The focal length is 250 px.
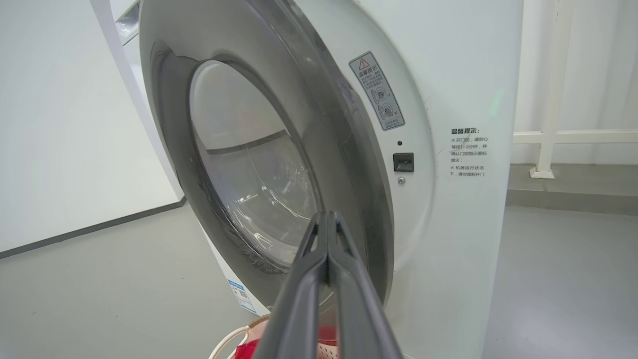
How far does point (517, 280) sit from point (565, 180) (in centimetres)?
52.2

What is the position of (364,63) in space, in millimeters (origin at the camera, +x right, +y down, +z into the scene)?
(50, -118, 252)

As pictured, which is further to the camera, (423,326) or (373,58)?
(423,326)

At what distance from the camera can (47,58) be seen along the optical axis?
110.5 centimetres

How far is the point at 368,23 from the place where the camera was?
0.745 feet

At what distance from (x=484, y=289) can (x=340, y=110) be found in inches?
10.65

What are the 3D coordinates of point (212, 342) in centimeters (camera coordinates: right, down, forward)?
(-27.7, 44.0, 64.0)

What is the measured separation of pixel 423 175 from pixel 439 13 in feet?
0.498

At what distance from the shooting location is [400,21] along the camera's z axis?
209mm

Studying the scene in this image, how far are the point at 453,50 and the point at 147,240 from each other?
150.9cm

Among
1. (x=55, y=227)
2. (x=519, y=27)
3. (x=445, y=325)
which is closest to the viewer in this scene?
(x=519, y=27)

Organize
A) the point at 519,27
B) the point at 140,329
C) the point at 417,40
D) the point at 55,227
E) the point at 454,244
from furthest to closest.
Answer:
1. the point at 55,227
2. the point at 140,329
3. the point at 454,244
4. the point at 417,40
5. the point at 519,27

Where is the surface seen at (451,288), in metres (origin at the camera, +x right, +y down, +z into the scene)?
(0.163, 0.134, 0.292)

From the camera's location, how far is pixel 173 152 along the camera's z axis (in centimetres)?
44.0

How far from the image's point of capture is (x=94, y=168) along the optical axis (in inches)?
51.90

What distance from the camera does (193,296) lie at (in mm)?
819

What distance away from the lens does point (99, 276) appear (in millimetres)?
1031

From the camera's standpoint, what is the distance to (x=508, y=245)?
0.740m

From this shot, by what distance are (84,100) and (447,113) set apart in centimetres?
167.7

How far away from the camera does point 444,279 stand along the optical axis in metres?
0.292

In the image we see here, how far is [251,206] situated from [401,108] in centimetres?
32.5

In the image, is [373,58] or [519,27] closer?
[519,27]

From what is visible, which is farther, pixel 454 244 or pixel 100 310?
pixel 100 310
